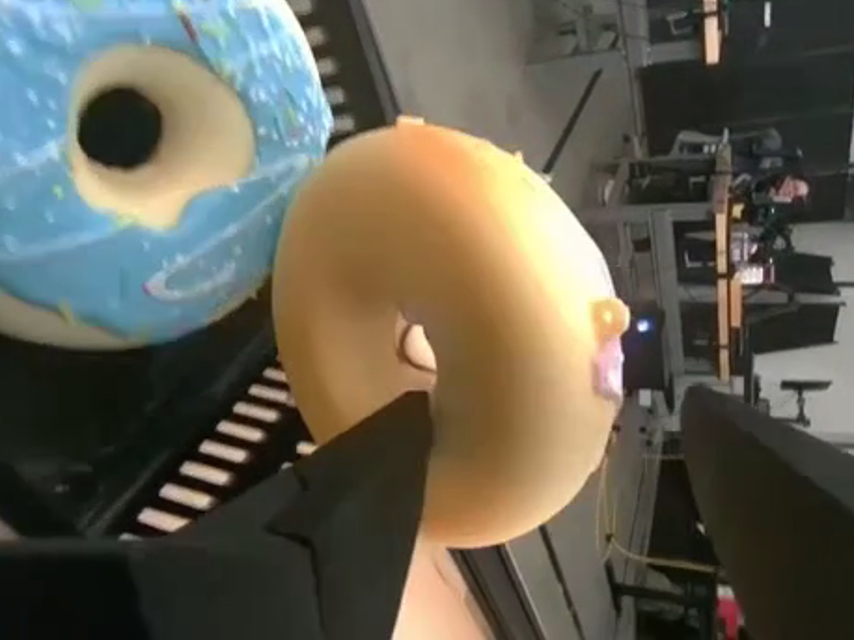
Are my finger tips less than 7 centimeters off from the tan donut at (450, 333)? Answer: Yes.
